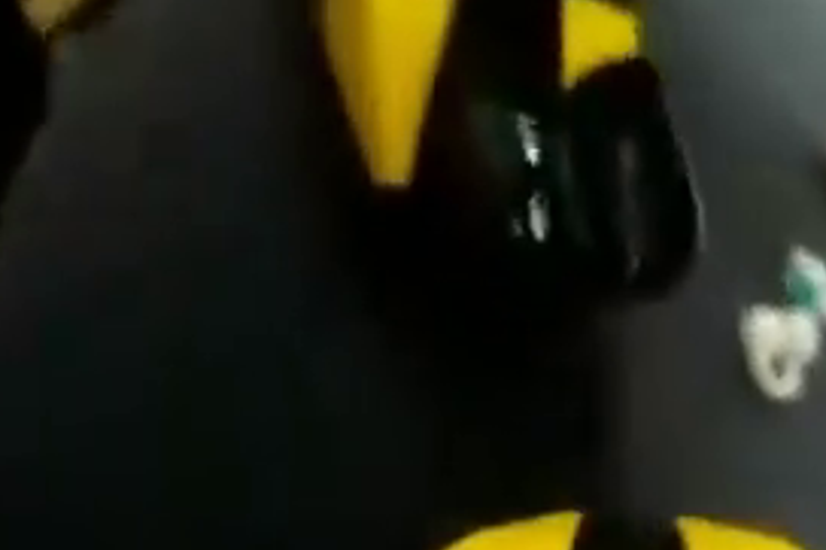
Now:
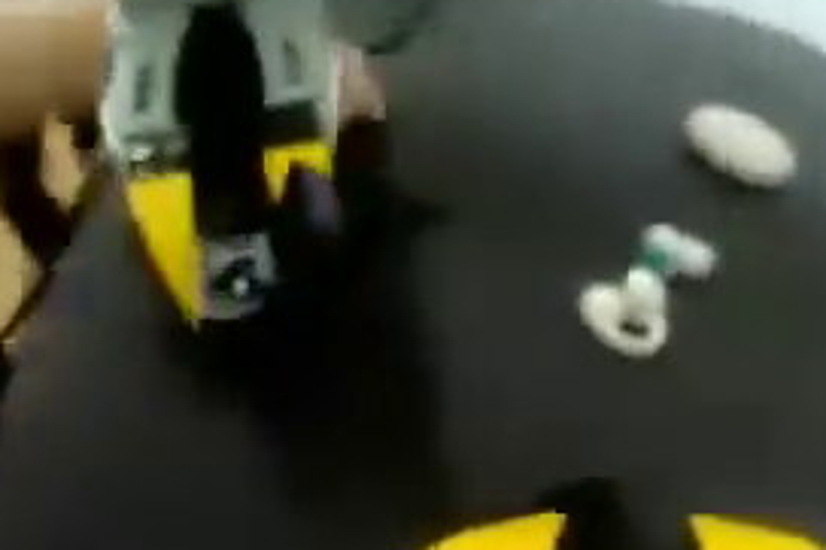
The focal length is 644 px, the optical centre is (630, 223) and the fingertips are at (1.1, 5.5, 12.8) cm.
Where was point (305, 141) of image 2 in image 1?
[615, 4]
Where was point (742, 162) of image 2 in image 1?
out of view
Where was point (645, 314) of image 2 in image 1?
[792, 358]
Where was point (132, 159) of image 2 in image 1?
out of view
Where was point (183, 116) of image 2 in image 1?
out of view
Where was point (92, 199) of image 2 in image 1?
out of view
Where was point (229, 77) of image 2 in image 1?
out of view
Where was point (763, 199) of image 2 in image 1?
out of view
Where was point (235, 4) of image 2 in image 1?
out of view
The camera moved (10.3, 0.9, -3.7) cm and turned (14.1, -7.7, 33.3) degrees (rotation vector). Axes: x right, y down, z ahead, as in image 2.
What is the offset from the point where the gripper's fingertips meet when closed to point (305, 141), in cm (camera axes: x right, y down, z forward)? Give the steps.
Same point in image 1: (615, 4)
Lens distortion: too large to triangulate
Estimated depth ≈ 18.0 cm
Right of the camera ≈ -10.1 cm
Down from the camera ≈ -2.5 cm
From the fingertips = (right, down, depth) - fingertips = (-10.1, -2.5, 18.0) - (1.1, 5.5, 12.8) = (-11.2, -8.0, 5.2) cm
Between the fingers? no
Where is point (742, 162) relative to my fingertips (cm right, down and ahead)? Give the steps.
Same point in image 1: out of view, so can't triangulate
Estimated depth ≈ 32.7 cm
Right of the camera = (x - centre x) * depth / focal length = (742 - 630) * 32.7 / 644 = 5.7 cm
Down from the camera = (y - centre y) * depth / focal length = (162 - 223) * 32.7 / 644 = -3.1 cm
From the fingertips = (right, down, depth) - fingertips = (5.7, -3.1, 32.7) - (1.1, 5.5, 12.8) = (4.6, -8.6, 19.9) cm
Between the fingers? no
